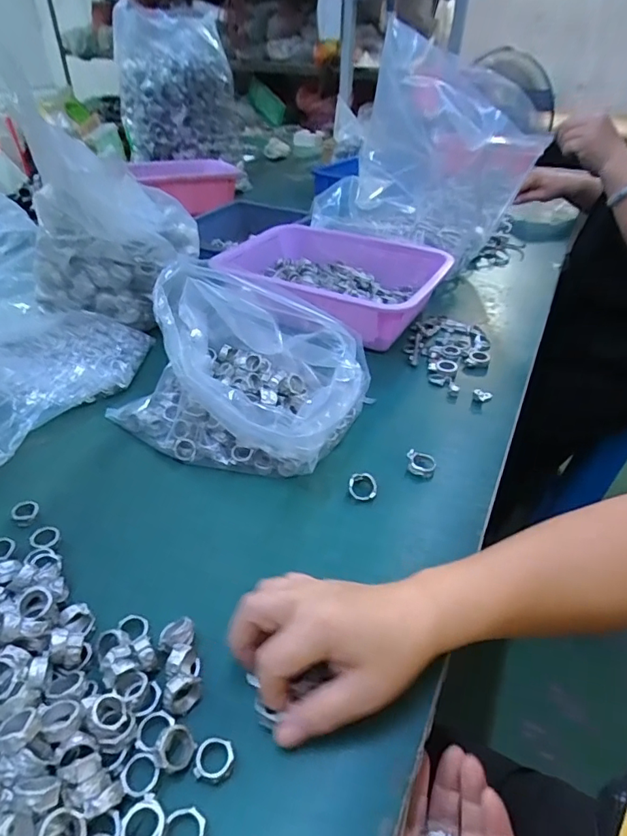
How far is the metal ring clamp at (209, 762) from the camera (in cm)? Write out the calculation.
Edge pixels: (213, 737), (213, 785)
Physical size ≈ 2.7 cm
Size in the image = 785 - 737 = 48 px
Focal length ≈ 500 px
Depth = focal length × physical size / size in the image = 500 × 2.7 / 48 = 28.1 cm
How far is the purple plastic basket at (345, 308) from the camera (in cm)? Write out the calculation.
Edge pixels: (230, 247), (399, 337)
Physical size ≈ 27.9 cm
Size in the image = √((399 - 230)² + (337 - 247)²) = 191 px
Depth = focal length × physical size / size in the image = 500 × 27.9 / 191 = 73.0 cm
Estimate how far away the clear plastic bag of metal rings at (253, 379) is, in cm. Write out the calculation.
Edge pixels: (153, 304), (369, 388)
Physical size ≈ 23.3 cm
Size in the image = √((369 - 153)² + (388 - 304)²) = 232 px
Depth = focal length × physical size / size in the image = 500 × 23.3 / 232 = 50.2 cm
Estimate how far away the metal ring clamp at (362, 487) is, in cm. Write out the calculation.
Edge pixels: (363, 472), (363, 503)
Physical size ≈ 2.8 cm
Size in the image = 503 - 472 = 31 px
Depth = focal length × physical size / size in the image = 500 × 2.8 / 31 = 45.2 cm
